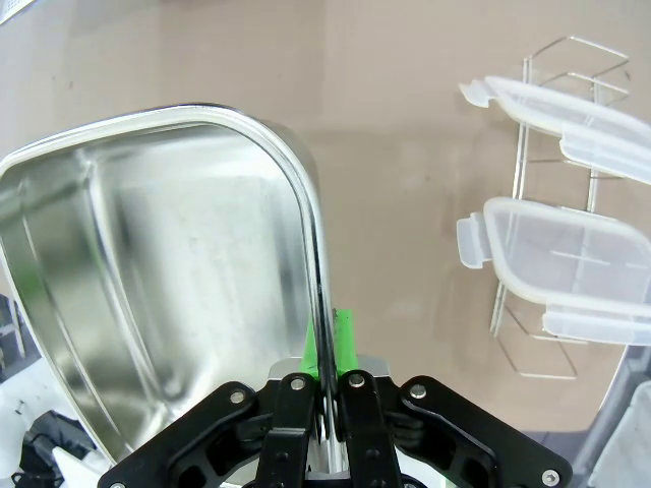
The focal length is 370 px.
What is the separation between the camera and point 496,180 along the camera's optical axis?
349 mm

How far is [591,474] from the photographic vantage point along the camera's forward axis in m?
1.193

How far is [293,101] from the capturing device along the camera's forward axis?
0.374 meters

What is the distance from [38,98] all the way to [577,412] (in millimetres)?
955

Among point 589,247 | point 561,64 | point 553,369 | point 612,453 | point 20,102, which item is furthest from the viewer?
point 612,453

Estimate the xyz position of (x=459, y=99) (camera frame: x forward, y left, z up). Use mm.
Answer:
(338, -136, 156)

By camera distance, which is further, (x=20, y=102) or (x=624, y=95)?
(x=20, y=102)

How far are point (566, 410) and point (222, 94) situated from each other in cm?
58.6

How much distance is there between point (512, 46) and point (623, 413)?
168.4 centimetres

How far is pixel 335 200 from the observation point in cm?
39.0

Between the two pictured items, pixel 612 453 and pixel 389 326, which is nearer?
pixel 389 326

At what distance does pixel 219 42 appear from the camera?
1.227ft

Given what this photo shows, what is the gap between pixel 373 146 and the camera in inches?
14.53

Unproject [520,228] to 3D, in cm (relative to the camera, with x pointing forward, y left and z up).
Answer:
(29.0, -16.9, 2.1)

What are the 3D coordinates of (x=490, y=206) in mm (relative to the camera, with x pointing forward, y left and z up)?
(303, -146, 40)

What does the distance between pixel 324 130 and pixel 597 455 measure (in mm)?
1877

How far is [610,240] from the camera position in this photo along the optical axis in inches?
11.29

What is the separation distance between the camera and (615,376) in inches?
14.22

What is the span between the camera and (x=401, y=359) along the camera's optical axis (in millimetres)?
417

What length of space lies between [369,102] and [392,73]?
3.9 centimetres

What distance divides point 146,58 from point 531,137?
1.539 feet

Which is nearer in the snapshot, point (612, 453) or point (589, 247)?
point (589, 247)

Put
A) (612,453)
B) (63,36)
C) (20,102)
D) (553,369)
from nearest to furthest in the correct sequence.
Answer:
(553,369) < (63,36) < (20,102) < (612,453)
